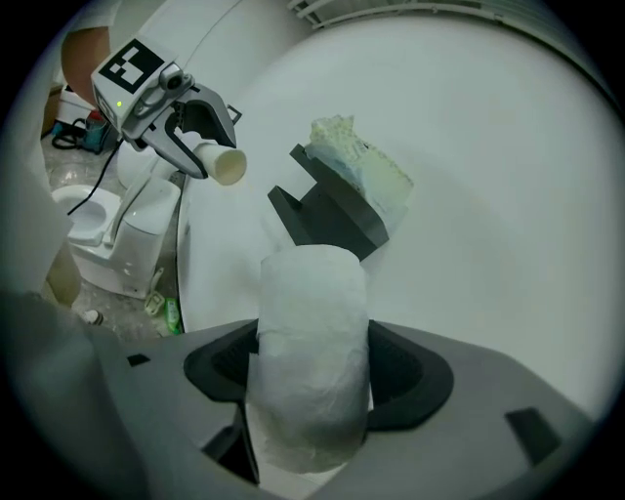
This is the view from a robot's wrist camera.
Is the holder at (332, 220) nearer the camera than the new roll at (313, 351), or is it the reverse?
new roll
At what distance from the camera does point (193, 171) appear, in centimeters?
13.4
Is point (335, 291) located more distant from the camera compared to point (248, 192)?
no
